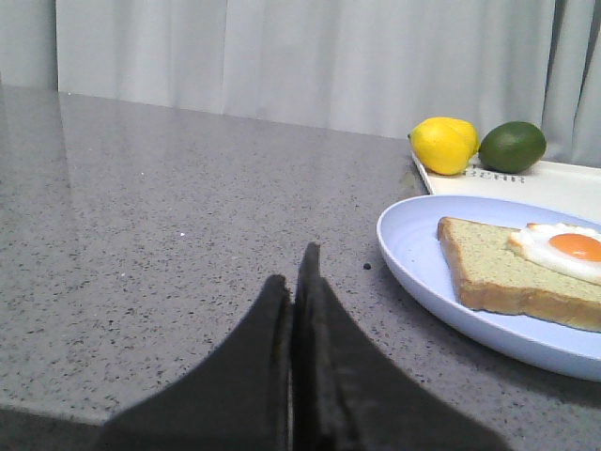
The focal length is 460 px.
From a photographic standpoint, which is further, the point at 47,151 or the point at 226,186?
the point at 47,151

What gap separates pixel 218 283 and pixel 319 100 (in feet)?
1.721

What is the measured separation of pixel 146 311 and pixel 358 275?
0.144m

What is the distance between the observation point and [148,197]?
0.419m

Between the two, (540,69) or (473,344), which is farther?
(540,69)

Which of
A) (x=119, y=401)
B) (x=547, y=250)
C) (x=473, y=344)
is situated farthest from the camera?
(x=547, y=250)

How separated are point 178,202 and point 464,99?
52.2 centimetres

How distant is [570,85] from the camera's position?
0.707 m

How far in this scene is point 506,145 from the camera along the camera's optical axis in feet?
1.960

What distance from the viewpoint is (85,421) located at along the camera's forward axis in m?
0.192

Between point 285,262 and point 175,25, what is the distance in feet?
1.813

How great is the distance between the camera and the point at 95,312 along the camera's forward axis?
25.7 centimetres

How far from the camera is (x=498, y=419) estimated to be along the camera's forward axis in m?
0.217

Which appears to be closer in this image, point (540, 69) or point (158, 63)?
point (540, 69)

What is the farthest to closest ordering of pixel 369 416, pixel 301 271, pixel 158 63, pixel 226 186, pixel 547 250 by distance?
pixel 158 63 → pixel 226 186 → pixel 547 250 → pixel 301 271 → pixel 369 416

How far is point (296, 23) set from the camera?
2.348 feet

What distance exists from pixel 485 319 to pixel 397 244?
0.393 feet

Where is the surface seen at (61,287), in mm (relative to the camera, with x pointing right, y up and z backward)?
(-142, -49, -276)

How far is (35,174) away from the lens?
0.443m

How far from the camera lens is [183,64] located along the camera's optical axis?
76.1 cm

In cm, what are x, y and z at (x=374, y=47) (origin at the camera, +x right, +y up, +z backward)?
(11.5, 24.9, -73.1)

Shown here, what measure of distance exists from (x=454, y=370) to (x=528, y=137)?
0.443m

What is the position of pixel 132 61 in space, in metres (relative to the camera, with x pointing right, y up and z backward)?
(-0.280, 0.238, -0.772)
